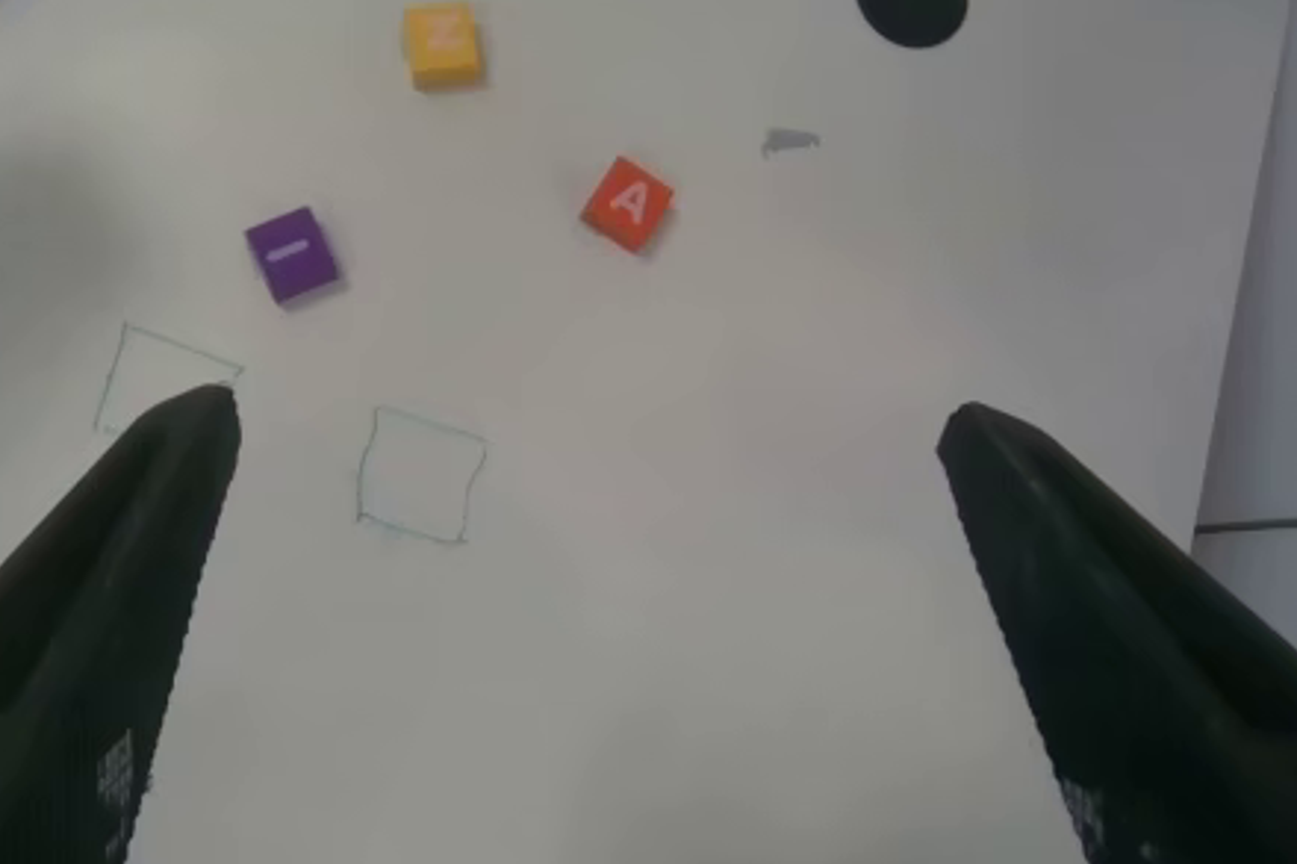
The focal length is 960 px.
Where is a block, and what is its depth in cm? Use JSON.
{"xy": [440, 25], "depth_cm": 41.5}
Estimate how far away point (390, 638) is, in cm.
40.3
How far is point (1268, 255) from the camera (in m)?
0.47
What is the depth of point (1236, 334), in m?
0.48
